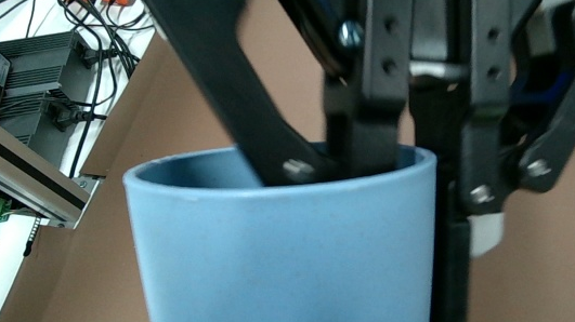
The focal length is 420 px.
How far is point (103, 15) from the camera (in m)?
0.725
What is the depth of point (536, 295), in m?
0.400
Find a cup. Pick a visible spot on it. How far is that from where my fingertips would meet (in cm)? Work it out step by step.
Where the fingertips would meet: at (307, 321), depth ≈ 16.4 cm
Cup: at (288, 294), depth ≈ 8.0 cm
Ahead = object depth − fingertip depth = 8.0 − 16.4 = -8.4 cm
Right of the fingertips ≈ 0.2 cm
Down from the fingertips ≈ -3.7 cm
Straight-line distance = √(ahead² + right² + down²) = √((-8.4)² + 0.2² + (-3.7)²) = 9.2 cm
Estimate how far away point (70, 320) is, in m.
0.450
